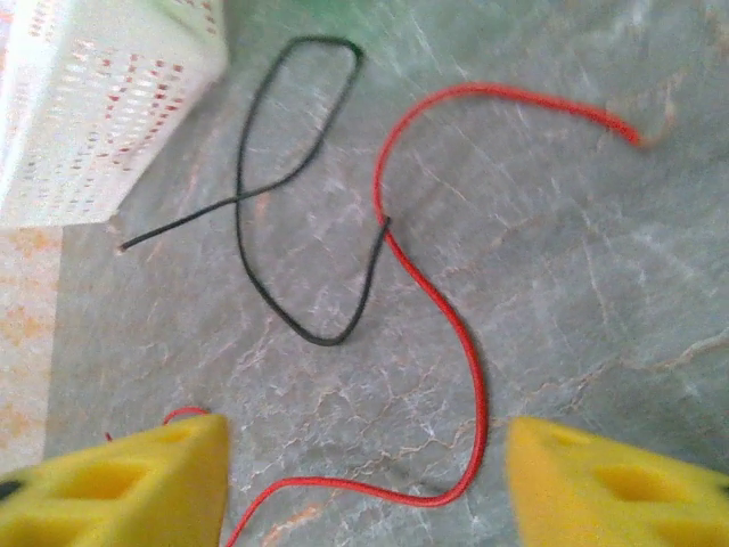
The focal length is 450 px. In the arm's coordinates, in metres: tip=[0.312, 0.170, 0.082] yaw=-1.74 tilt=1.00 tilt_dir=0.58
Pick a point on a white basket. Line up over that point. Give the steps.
White basket: at (104, 104)
Spot straight below the gripper: (524, 413)
Offset right in the picture: about -0.258 m
Offset up in the picture: about 0.191 m
Picture right, in the arm's axes = (cos(yaw), sin(yaw)) = (cos(-1.74), sin(-1.74)) = (-0.168, -0.986)
Picture up, in the arm's axes = (-sin(yaw), cos(yaw)) = (0.986, -0.168)
Move = offset right * picture right + offset up * picture up = -0.258 * (-0.168, -0.986) + 0.191 * (0.986, -0.168) = (0.232, 0.222) m
Goal = tip + move = (0.312, 0.170) + (0.232, 0.222) = (0.544, 0.392) m
Distance to move = sqrt(0.232^2 + 0.222^2) = 0.321 m
Lined up already (within 0.02 m)? 0.321 >= 0.02, so no
